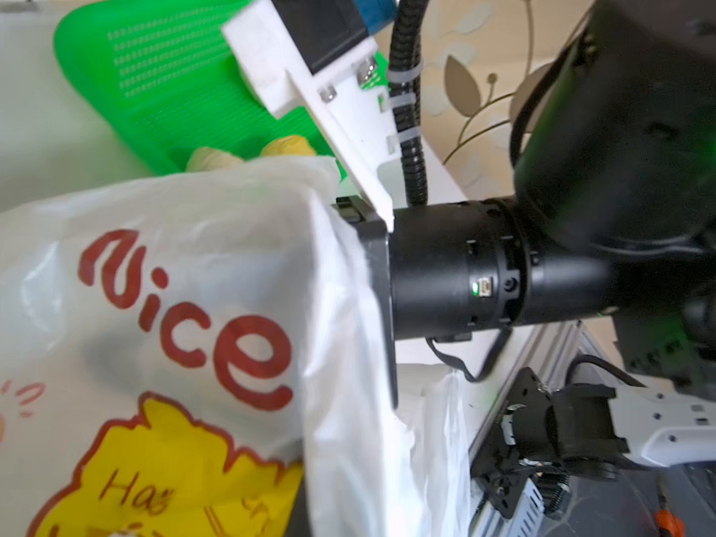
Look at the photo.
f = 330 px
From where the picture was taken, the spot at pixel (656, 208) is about 98 millimetres away.
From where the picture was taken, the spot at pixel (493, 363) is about 508 millimetres away.
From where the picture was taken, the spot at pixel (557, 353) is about 594 millimetres away.
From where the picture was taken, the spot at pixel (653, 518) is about 552 millimetres away.
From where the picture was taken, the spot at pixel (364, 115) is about 128 millimetres away.
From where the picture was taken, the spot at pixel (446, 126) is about 671 millimetres away.
